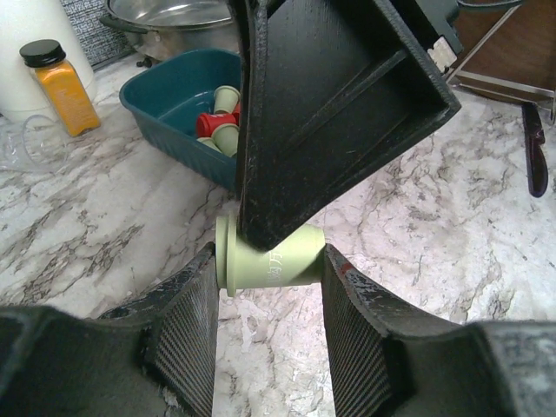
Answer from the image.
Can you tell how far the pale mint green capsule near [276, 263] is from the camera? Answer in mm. around 131 millimetres
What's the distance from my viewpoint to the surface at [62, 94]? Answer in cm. around 39.9 centimetres
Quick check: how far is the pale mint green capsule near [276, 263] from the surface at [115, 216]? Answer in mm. around 281 millimetres
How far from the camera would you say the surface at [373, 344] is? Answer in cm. around 6.7 centimetres
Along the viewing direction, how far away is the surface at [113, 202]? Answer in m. around 0.368 metres
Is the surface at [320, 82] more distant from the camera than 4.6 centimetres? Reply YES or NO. YES
